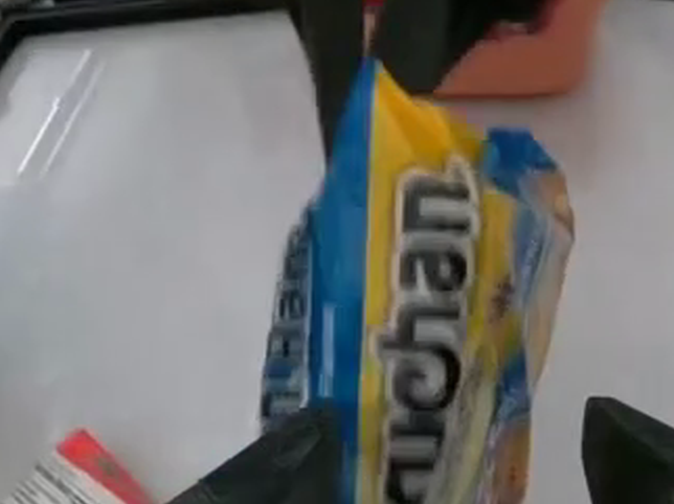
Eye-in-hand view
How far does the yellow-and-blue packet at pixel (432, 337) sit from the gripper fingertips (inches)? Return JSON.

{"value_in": 0.7}

